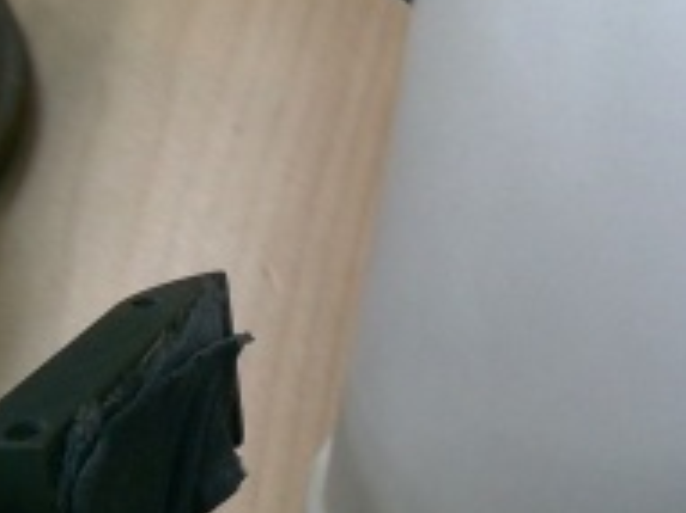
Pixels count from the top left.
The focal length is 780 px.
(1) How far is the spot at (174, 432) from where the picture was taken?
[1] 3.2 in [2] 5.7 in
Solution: [1] 3.2 in
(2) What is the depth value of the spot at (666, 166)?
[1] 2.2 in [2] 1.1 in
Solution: [1] 2.2 in
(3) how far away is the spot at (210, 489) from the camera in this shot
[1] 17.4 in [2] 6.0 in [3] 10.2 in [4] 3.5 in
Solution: [4] 3.5 in
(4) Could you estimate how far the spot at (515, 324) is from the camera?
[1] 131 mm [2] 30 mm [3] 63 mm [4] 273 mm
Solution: [3] 63 mm
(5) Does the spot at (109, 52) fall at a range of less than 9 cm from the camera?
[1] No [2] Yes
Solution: [1] No
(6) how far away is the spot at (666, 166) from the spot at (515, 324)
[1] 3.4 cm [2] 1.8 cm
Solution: [2] 1.8 cm
